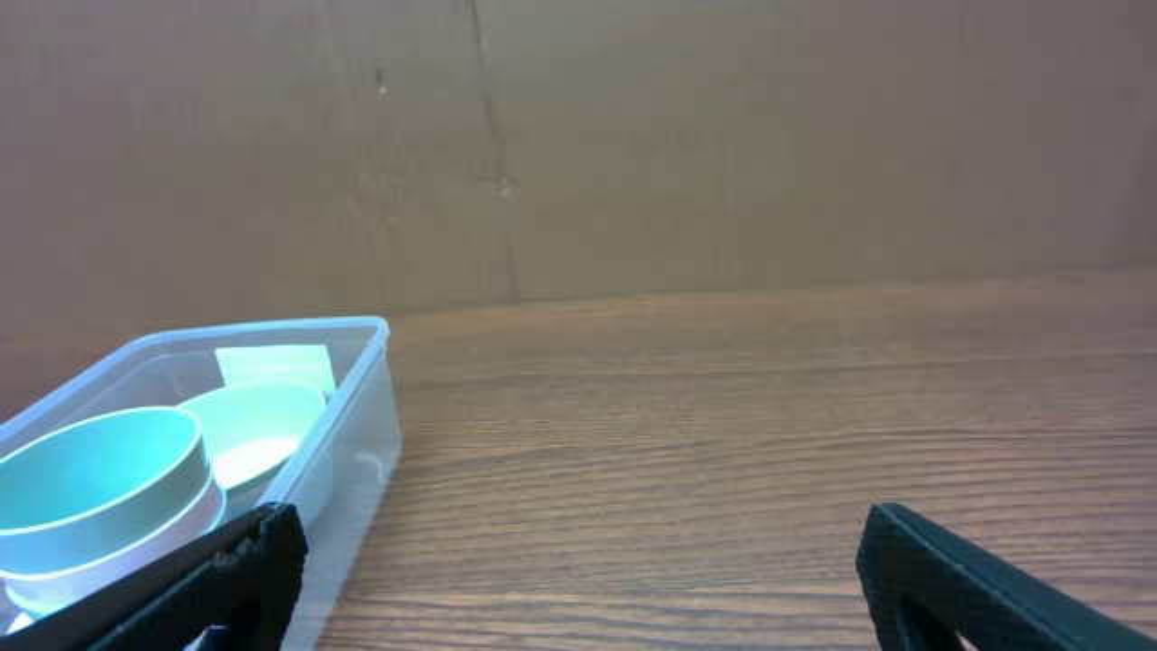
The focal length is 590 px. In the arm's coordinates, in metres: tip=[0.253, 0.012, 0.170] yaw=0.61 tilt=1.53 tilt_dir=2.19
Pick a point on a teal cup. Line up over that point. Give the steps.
Teal cup: at (98, 481)
Where the gripper would land: below the image
Gap right in the image ≈ -0.222 m
Gap up in the image ≈ 0.128 m
Image right, in the arm's axes = (cos(yaw), sin(yaw)) = (cos(0.61), sin(0.61)) = (0.820, 0.573)
Image up, in the arm's axes = (-sin(yaw), cos(yaw)) = (-0.573, 0.820)
Move = gap right × image right + gap up × image up = -0.222 × (0.820, 0.573) + 0.128 × (-0.573, 0.820) = (-0.255, -0.022) m
New position = tip + move = (0.253, 0.012) + (-0.255, -0.022) = (-0.002, -0.010) m
Length of the move = √((-0.255)² + (-0.022)²) = 0.256 m
Lined up before the move (within 0.02 m)? 0.256 ≥ 0.02, so no
